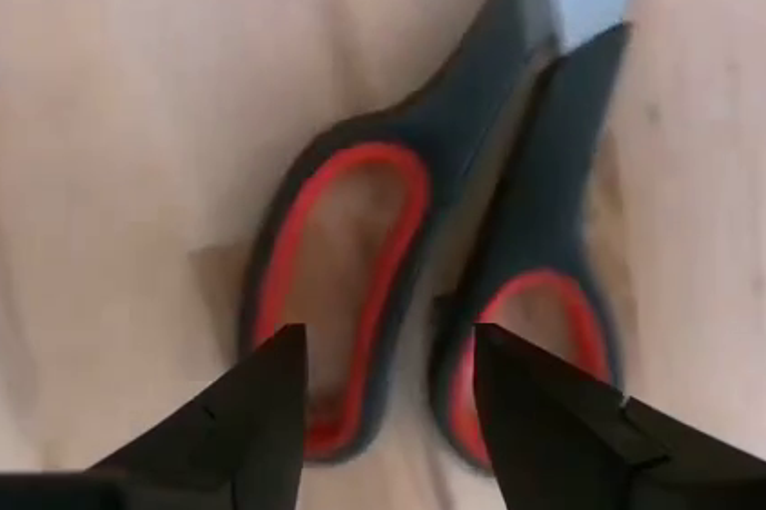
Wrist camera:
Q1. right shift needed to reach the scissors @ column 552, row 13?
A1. Yes.

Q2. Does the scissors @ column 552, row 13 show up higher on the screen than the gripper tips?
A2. Yes.

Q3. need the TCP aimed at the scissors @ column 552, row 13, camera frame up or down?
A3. Up.

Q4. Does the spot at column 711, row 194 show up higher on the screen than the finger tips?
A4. Yes.

